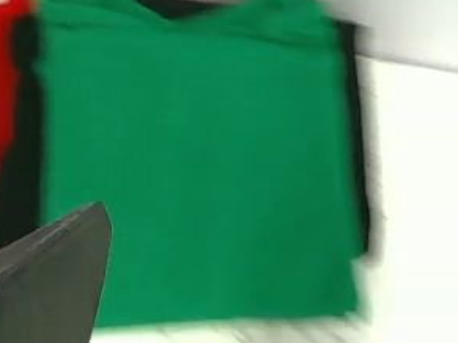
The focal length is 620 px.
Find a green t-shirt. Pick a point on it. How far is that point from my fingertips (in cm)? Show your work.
Where the fingertips would meet: pixel (283, 218), depth ≈ 14.9 cm
Green t-shirt: pixel (203, 123), depth ≈ 41.5 cm
Ahead = object depth − fingertip depth = 41.5 − 14.9 = 26.6 cm
Right of the fingertips ≈ -5.6 cm
Down from the fingertips ≈ -3.0 cm
Distance = √(ahead² + right² + down²) = √(26.6² + (-5.6)² + (-3.0)²) = 27.3 cm
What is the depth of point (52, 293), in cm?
11.3
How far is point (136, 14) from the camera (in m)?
0.422
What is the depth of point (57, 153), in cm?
38.7
